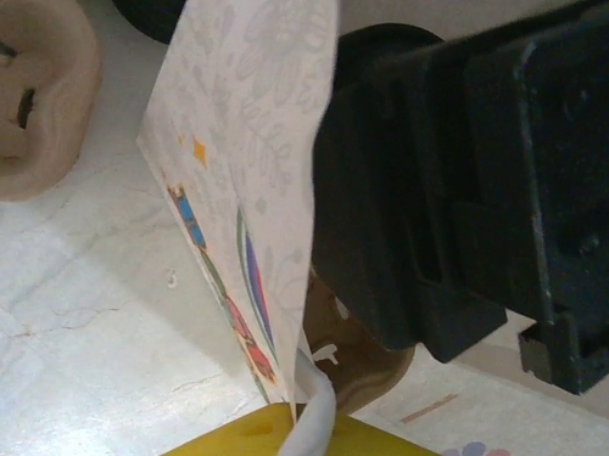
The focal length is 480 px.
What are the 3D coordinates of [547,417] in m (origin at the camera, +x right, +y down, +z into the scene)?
(0.221, 0.173, 0.429)

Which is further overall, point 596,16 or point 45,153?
point 45,153

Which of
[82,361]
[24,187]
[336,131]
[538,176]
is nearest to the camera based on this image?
[538,176]

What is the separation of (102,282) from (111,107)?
10.7 cm

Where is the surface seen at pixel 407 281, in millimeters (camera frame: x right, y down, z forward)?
(22, 11, 102)

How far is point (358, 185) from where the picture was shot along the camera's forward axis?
0.315 ft

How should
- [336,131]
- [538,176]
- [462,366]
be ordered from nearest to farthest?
[538,176] → [336,131] → [462,366]

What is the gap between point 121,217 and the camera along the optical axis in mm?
293

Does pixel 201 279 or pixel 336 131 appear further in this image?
pixel 201 279

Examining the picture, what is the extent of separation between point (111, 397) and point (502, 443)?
0.33m

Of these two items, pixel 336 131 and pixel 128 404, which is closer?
pixel 336 131

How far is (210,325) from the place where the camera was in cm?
31.7

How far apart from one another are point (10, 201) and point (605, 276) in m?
0.23

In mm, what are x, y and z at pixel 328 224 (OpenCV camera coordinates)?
(6, -1, 113)

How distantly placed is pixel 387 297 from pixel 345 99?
0.139 feet

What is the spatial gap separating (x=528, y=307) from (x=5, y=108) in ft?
0.86

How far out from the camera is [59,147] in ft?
0.75

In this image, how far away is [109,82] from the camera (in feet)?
0.95

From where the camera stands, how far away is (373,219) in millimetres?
98

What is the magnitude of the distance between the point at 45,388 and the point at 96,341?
0.129 ft

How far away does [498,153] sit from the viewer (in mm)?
71

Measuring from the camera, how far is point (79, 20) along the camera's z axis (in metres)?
0.22

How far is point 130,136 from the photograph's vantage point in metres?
0.29
